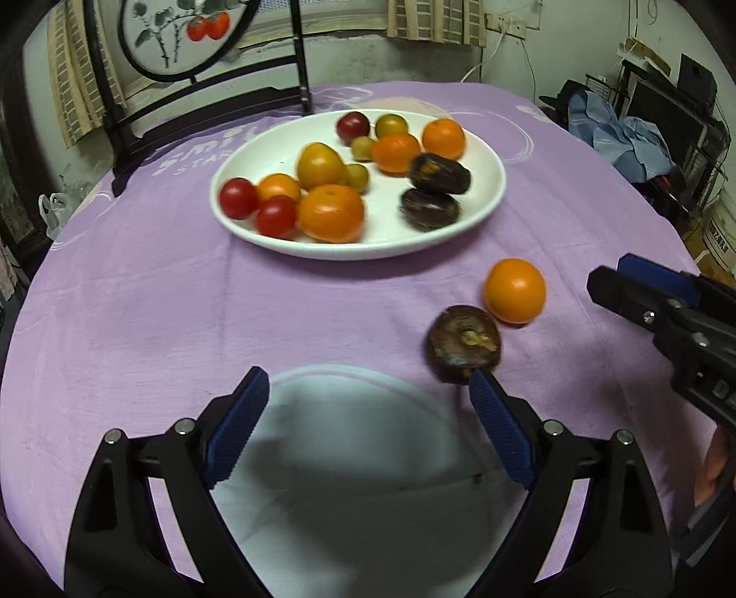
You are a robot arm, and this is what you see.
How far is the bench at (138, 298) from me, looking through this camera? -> About 17.5 centimetres.
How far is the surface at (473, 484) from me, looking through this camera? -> About 10.6 centimetres.
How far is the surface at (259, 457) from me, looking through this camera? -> About 11.7 centimetres.
